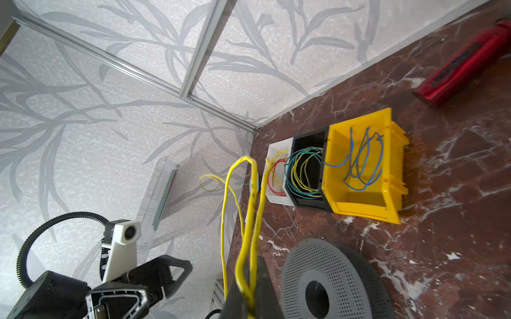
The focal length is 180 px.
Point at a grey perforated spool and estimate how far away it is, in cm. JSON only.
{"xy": [316, 261], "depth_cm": 35.8}
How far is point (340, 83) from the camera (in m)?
0.53
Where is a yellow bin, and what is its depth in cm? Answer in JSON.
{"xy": [387, 192], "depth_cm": 28.1}
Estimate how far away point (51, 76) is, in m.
0.64
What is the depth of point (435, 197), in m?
0.29
